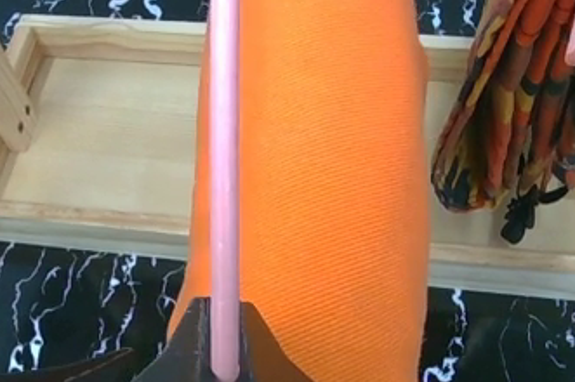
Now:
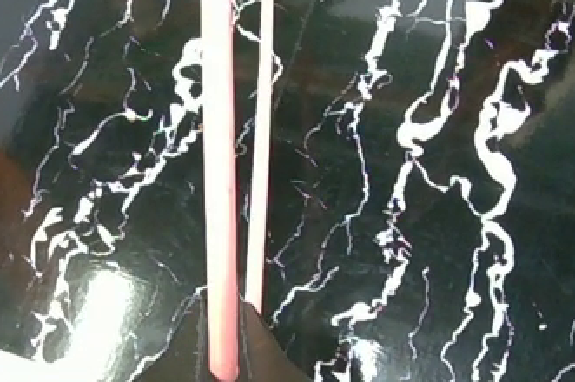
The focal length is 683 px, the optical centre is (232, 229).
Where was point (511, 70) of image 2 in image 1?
[430, 373]
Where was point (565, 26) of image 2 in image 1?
[459, 340]
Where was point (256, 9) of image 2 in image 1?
hidden
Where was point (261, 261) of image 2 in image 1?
out of view
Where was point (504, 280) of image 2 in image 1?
out of view
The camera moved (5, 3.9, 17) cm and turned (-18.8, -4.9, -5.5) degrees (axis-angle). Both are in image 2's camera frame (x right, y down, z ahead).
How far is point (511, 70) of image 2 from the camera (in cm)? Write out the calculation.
Match in image 1: (430, 373)
Lens distortion: small
With the camera's turn undone = (430, 373) rotated by (18.8, 4.9, 5.5) degrees = (487, 169)
Shift in y = 169 - 70 = 99 px
Pixels from centre = 169 - 229 = -60 px
Depth = (focal length * move down - pixels from centre * move ahead) / shift = (683 * 3.9 - (-60) * 17) / 99 = (2663.7 - (-1020)) / 99 = 3683.7 / 99 = 37.2 cm
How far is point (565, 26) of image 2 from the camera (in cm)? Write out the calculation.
Match in image 1: (459, 340)
Lens distortion: small
With the camera's turn undone = (459, 340) rotated by (18.8, 4.9, 5.5) degrees = (524, 139)
Shift in y = 139 - 26 = 113 px
Pixels from centre = 139 - 229 = -90 px
Depth = (focal length * move down - pixels from centre * move ahead) / shift = (683 * 3.9 - (-90) * 17) / 113 = (2663.7 - (-1530)) / 113 = 4193.7 / 113 = 37.1 cm
